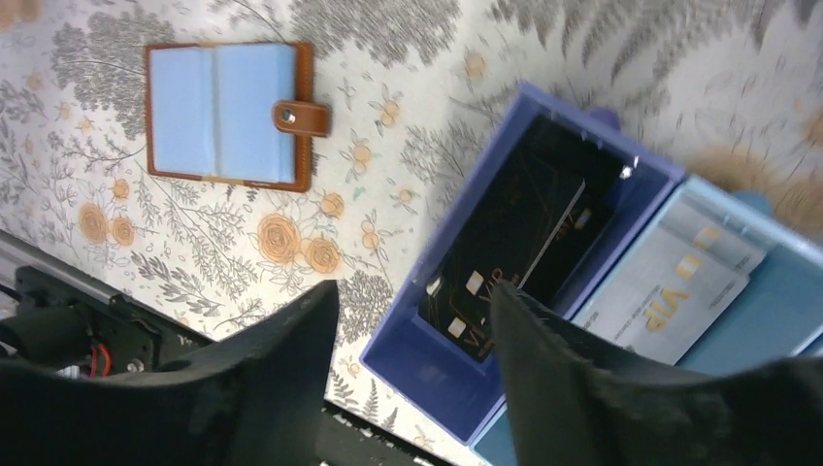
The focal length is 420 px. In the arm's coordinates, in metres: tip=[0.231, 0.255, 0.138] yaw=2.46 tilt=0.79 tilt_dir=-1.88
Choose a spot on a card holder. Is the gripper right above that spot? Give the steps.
Card holder: pixel (218, 125)
Where the gripper would land: (473, 246)
Gap right in the image ≈ -0.200 m
Gap up in the image ≈ 0.078 m
Image right, in the arm's axes = (cos(yaw), sin(yaw)) = (cos(2.46), sin(2.46)) = (-0.777, 0.630)
Image up, in the arm's axes = (-sin(yaw), cos(yaw)) = (-0.630, -0.777)
Move = gap right × image right + gap up × image up = -0.200 × (-0.777, 0.630) + 0.078 × (-0.630, -0.777) = (0.106, -0.187) m
Goal = tip + move = (0.231, 0.255) + (0.106, -0.187) = (0.337, 0.068) m
Length of the move = √(0.106² + (-0.187)²) = 0.215 m
Lined up (within 0.02 m)? 0.215 ≥ 0.02, so no
